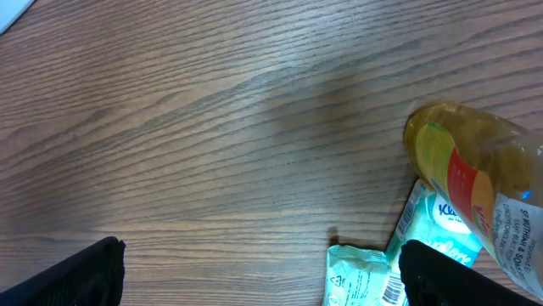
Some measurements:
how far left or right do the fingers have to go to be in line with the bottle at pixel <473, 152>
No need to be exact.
9 cm right

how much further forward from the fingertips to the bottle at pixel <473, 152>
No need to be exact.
4 cm

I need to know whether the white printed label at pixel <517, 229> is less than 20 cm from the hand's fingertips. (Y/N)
Y

